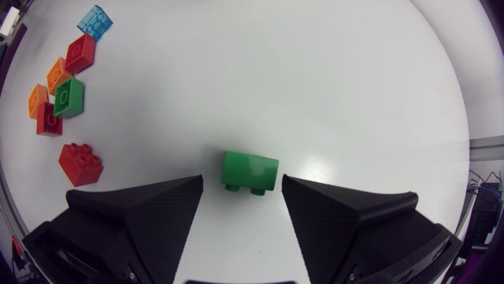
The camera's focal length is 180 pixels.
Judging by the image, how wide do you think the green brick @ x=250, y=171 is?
about 2 centimetres
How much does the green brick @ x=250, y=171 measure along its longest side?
about 3 centimetres
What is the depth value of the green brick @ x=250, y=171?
about 10 centimetres
